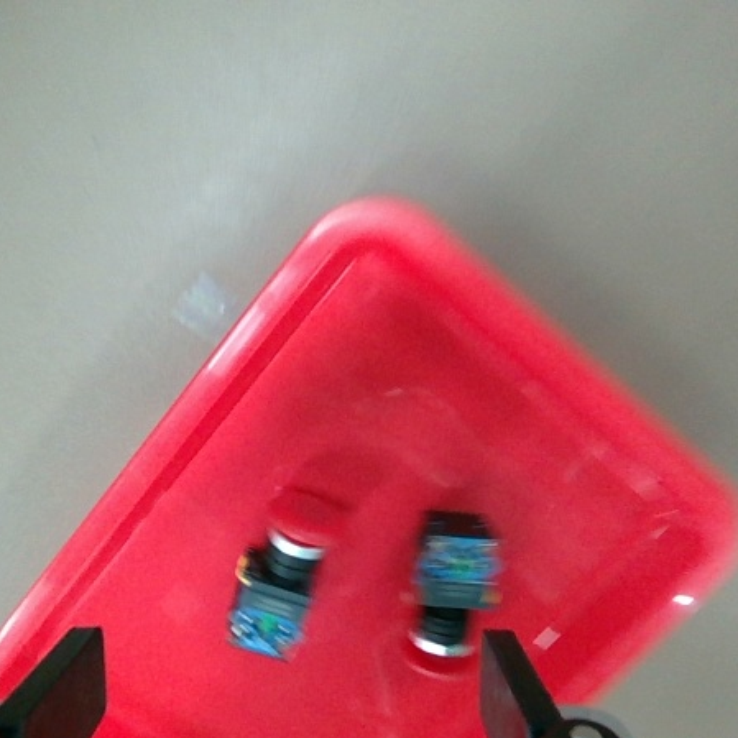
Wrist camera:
Must the jaws be moved left so they line up with the red tray near (462, 377)?
A: No B: Yes
Answer:
A
I'd like to know the vertical offset, gripper frame, from my fingers' line to the red tray near (462, 377).
A: up by 6.2 centimeters B: down by 6.2 centimeters
Answer:
A
tcp to the red tray near (462, 377) along the approach axis, how far
A: 28.3 centimeters B: 14.2 centimeters
Answer:
B
